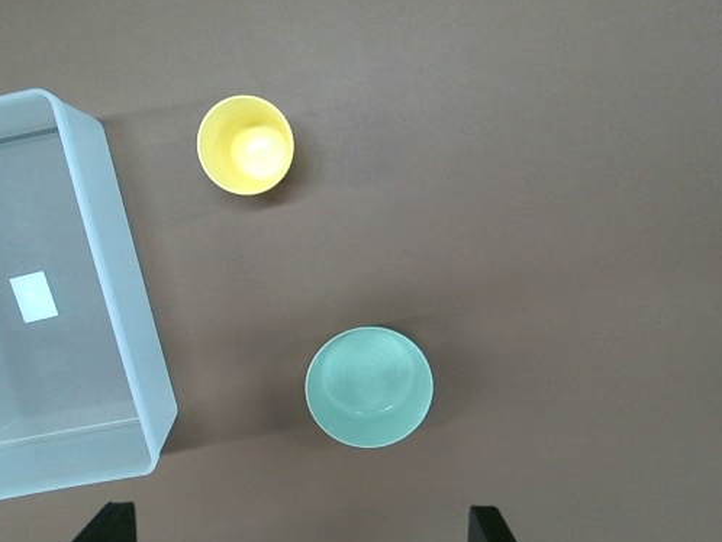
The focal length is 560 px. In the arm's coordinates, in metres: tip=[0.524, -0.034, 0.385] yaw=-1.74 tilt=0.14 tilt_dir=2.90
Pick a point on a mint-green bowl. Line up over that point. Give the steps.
Mint-green bowl: pixel (370, 378)
Where the gripper would land: (333, 272)
Offset right in the image ≈ 0.035 m
Offset up in the image ≈ -0.111 m
Image right, in the arm's axes = (cos(yaw), sin(yaw)) = (cos(-1.74), sin(-1.74)) = (-0.168, -0.986)
Image up, in the arm's axes = (-sin(yaw), cos(yaw)) = (0.986, -0.168)
Move = offset right × image right + offset up × image up = 0.035 × (-0.168, -0.986) + (-0.111) × (0.986, -0.168) = (-0.115, -0.016) m
Goal = tip + move = (0.524, -0.034) + (-0.115, -0.016) = (0.409, -0.050) m
Length of the move = √((-0.115)² + (-0.016)²) = 0.116 m
Lined up before the move (within 0.02 m)? 0.116 ≥ 0.02, so no
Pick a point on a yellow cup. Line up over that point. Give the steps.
Yellow cup: pixel (244, 132)
Where the gripper would land: (333, 272)
Offset right in the image ≈ -0.079 m
Offset up in the image ≈ 0.133 m
Image right, in the arm's axes = (cos(yaw), sin(yaw)) = (cos(-1.74), sin(-1.74)) = (-0.168, -0.986)
Image up, in the arm's axes = (-sin(yaw), cos(yaw)) = (0.986, -0.168)
Move = offset right × image right + offset up × image up = -0.079 × (-0.168, -0.986) + 0.133 × (0.986, -0.168) = (0.144, 0.056) m
Goal = tip + move = (0.524, -0.034) + (0.144, 0.056) = (0.668, 0.022) m
Length of the move = √(0.144² + 0.056²) = 0.155 m
Lined up before the move (within 0.02 m)? 0.155 ≥ 0.02, so no
